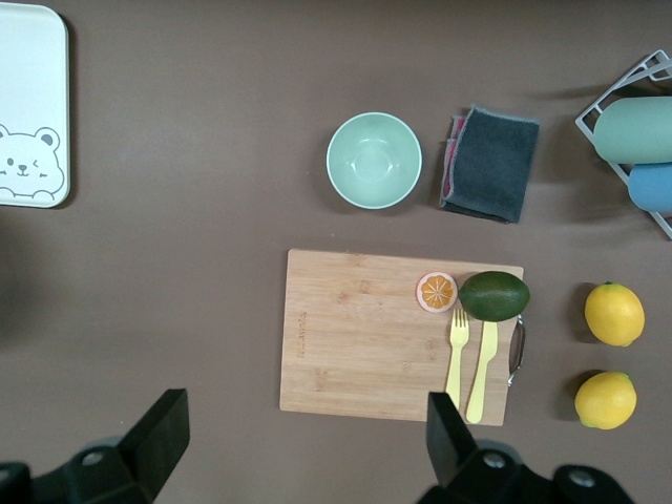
| pixel (309, 200) camera range | 576 mm |
| pixel (531, 404) distance to camera | 604 mm |
| estimated depth of pixel (521, 159) | 548 mm |
| viewer distance to pixel (355, 257) | 570 mm |
| pixel (595, 275) z-depth | 580 mm |
| depth reading for pixel (370, 453) | 616 mm |
| pixel (650, 374) depth (from camera) | 595 mm |
| pixel (531, 404) to pixel (521, 159) dist | 361 mm |
